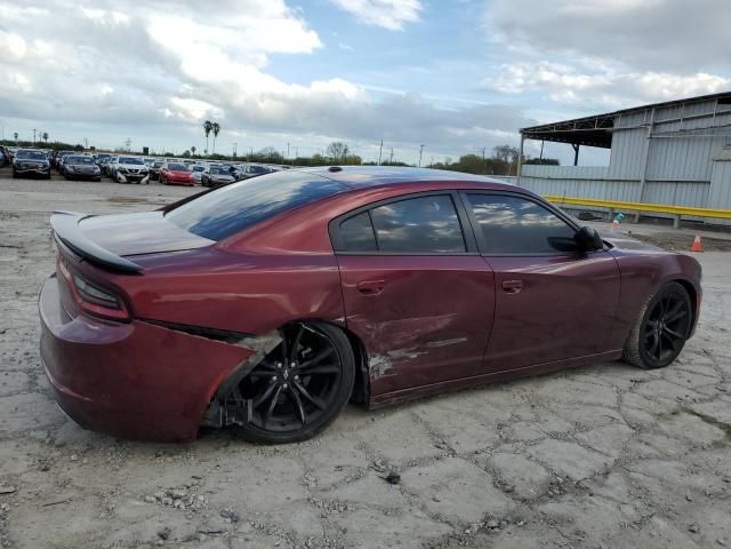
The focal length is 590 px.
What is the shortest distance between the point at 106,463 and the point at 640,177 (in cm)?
2692

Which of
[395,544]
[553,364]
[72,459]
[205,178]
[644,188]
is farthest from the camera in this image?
[205,178]

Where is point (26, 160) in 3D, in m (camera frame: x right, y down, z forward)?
(-17.72, -5.95, 30.86)

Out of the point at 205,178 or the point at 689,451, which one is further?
the point at 205,178

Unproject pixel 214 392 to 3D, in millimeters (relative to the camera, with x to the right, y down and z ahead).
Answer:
(-721, 563, 2811)

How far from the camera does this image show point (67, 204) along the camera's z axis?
16953 millimetres

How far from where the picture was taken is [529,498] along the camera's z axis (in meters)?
2.79

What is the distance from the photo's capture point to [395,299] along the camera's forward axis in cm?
324

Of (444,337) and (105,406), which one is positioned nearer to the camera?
(105,406)

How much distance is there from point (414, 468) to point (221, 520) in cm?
100

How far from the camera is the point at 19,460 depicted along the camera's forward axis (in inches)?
110

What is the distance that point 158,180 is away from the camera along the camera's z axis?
39094 millimetres

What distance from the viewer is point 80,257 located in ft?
9.14

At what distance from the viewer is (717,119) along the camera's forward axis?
72.8 ft

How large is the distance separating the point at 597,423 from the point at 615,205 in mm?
21796

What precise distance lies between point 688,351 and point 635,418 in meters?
1.86

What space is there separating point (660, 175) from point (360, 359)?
25398mm

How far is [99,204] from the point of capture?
17.6 meters

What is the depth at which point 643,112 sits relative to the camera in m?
25.7

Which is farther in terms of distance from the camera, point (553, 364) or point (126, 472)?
point (553, 364)

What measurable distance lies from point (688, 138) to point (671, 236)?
8.34 meters

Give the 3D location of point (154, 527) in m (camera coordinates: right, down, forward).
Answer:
(-0.85, 1.02, 2.38)

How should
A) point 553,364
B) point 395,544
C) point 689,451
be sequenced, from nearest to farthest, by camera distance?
point 395,544, point 689,451, point 553,364
